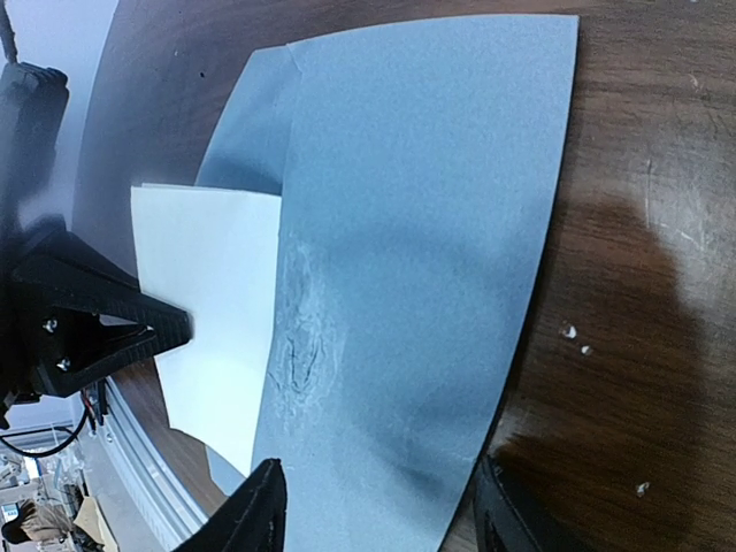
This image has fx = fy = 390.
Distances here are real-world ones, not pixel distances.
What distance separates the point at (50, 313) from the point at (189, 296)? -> About 2.5 inches apart.
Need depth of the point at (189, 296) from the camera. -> 5.9 inches or so.
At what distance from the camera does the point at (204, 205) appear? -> Estimated at 5.5 inches.
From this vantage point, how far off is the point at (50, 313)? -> Looks like 4.8 inches.
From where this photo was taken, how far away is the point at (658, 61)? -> It's 2.5 inches away.
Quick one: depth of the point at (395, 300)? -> Approximately 4.2 inches.
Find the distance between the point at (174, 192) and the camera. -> Somewhere near 5.5 inches.
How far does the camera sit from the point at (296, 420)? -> Its depth is about 5.3 inches.
